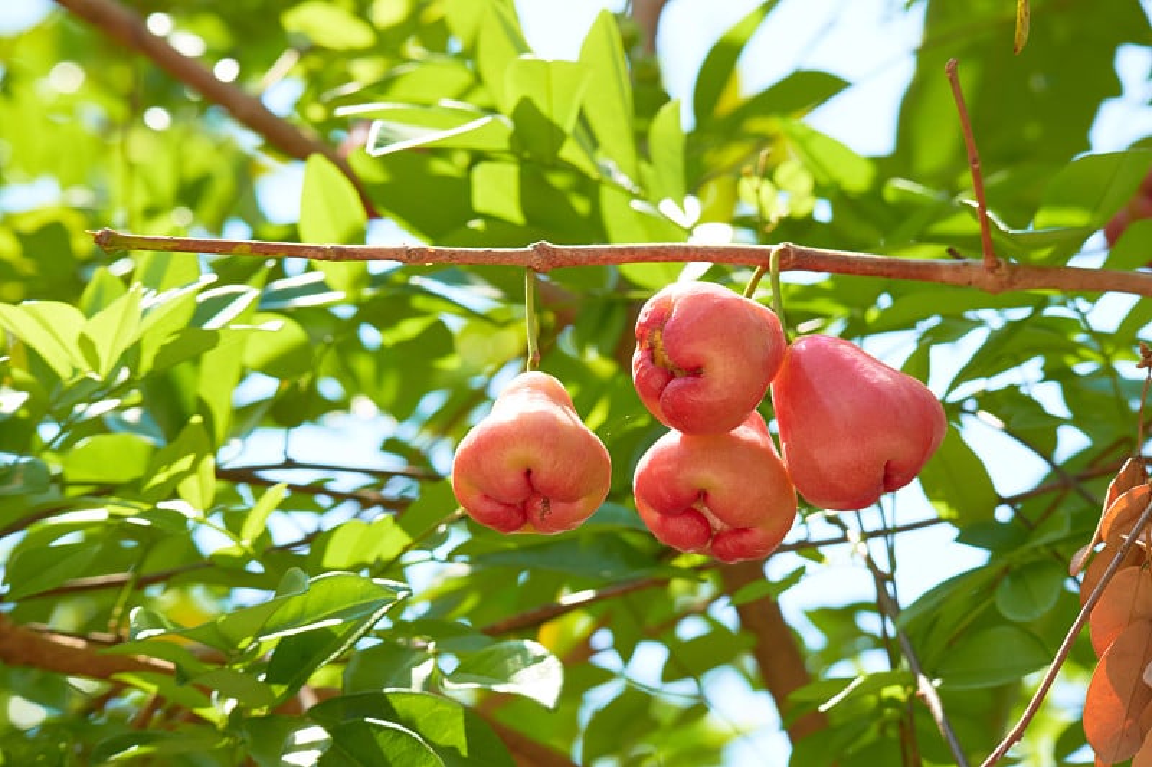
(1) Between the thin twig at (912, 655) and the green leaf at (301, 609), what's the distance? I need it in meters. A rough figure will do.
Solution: 0.23 meters
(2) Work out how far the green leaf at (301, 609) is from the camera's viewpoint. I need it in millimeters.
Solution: 679 millimeters
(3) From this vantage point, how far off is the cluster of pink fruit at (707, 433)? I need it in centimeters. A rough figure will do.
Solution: 66 centimeters
